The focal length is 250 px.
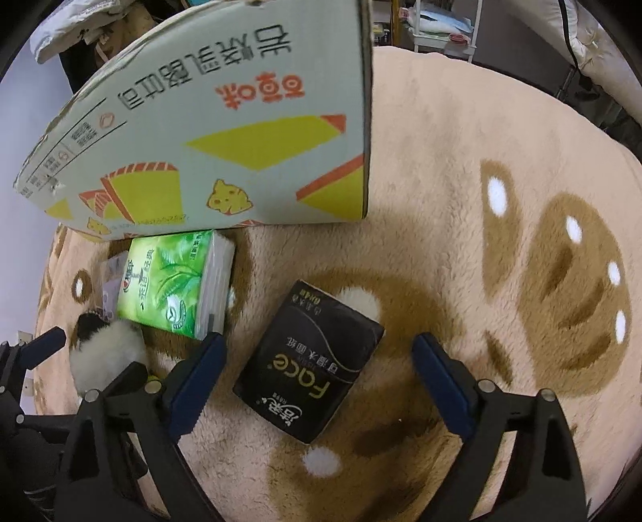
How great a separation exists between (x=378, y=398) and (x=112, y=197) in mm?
175

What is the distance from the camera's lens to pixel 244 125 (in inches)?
2.61

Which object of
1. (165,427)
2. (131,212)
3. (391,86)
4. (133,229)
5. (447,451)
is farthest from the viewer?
(391,86)

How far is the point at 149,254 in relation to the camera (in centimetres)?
11.6

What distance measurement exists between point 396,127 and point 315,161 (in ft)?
0.364

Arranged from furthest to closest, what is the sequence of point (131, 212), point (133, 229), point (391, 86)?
point (391, 86), point (133, 229), point (131, 212)

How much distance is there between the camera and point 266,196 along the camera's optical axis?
0.106 metres

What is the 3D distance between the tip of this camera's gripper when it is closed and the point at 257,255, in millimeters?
56

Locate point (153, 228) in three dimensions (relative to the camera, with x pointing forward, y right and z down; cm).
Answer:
(13.3, -10.8, -2.5)

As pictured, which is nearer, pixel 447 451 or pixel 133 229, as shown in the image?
pixel 447 451

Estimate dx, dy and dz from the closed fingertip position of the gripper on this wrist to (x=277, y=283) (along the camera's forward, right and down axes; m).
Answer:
(0.001, -0.024, -0.028)

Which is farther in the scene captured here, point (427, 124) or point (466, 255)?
point (427, 124)

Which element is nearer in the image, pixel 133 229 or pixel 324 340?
pixel 324 340

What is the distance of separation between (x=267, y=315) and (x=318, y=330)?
36 millimetres

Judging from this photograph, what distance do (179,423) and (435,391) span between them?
9.5 cm

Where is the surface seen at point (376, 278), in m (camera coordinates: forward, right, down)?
(0.126, 0.029, 0.006)

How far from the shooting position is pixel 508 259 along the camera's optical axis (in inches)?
4.55

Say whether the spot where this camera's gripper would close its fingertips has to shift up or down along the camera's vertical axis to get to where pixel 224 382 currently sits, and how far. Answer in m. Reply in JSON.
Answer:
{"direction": "down", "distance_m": 0.027}

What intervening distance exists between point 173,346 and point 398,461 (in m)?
0.146

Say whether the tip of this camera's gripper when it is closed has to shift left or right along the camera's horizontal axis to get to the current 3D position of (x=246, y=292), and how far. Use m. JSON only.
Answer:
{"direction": "left", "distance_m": 0.041}

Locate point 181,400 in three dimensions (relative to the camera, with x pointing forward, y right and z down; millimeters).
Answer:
(66, -47, 45)

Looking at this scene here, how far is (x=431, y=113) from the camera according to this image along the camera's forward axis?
0.514 ft

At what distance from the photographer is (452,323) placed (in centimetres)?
11.1

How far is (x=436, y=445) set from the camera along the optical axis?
92 millimetres

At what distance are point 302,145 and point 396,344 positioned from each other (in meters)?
0.097

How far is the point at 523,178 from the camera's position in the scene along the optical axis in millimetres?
128

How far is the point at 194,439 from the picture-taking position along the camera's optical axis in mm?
110
